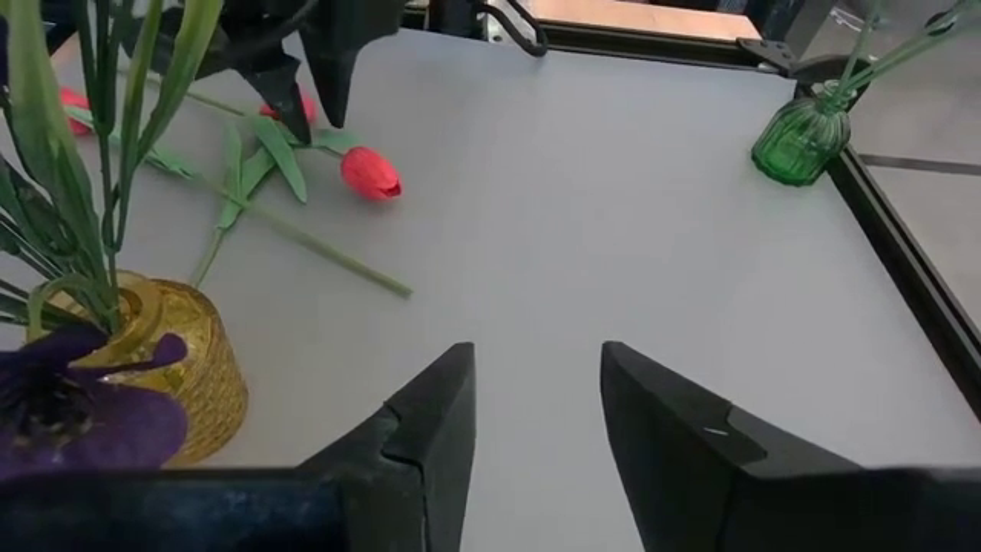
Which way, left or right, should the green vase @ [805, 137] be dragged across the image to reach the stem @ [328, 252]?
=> Left
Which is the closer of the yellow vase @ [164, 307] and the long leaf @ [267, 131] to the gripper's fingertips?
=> The yellow vase
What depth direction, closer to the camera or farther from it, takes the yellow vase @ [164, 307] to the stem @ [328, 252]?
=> Farther
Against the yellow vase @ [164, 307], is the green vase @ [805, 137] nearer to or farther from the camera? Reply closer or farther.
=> Farther
